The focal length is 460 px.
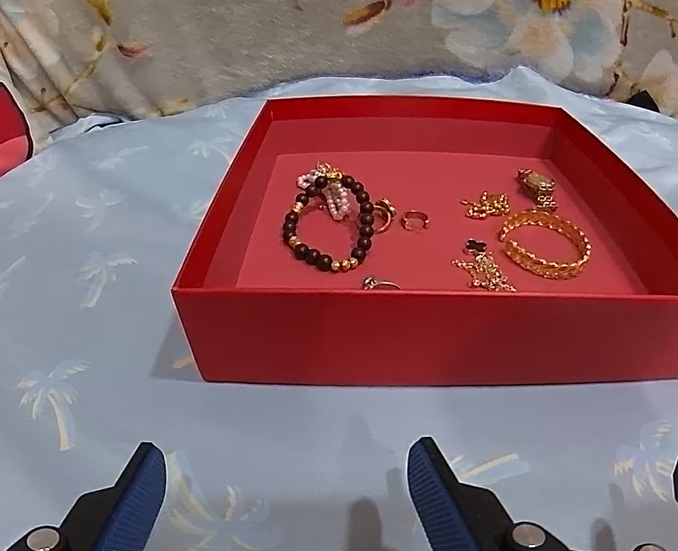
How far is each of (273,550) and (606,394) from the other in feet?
0.489

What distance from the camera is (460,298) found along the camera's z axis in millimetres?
148

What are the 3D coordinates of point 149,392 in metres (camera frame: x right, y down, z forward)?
(-0.079, 0.048, 0.175)

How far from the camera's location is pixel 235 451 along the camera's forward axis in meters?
0.153

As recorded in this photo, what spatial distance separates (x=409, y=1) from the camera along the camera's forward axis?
41.0 cm

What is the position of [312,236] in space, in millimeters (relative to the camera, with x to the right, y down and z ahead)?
(-15, -23, 265)

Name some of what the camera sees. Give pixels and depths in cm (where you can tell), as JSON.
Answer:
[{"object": "small ring", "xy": [414, 220]}, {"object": "red box", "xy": [455, 341], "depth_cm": 16.0}, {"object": "dark beaded bracelet", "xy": [326, 224]}, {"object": "gold bangle", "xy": [546, 244]}]

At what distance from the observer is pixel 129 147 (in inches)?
14.86

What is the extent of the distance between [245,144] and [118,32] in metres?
0.308

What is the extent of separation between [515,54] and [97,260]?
45.8cm

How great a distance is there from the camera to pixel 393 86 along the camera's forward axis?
453mm

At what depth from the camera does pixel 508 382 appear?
173 mm

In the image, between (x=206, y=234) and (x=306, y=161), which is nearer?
(x=206, y=234)

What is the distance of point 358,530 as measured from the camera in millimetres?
128

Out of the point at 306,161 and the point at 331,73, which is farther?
the point at 331,73

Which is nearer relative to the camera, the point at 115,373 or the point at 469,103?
the point at 115,373

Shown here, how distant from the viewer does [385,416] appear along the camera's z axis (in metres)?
0.165

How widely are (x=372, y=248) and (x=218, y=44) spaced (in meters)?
0.337
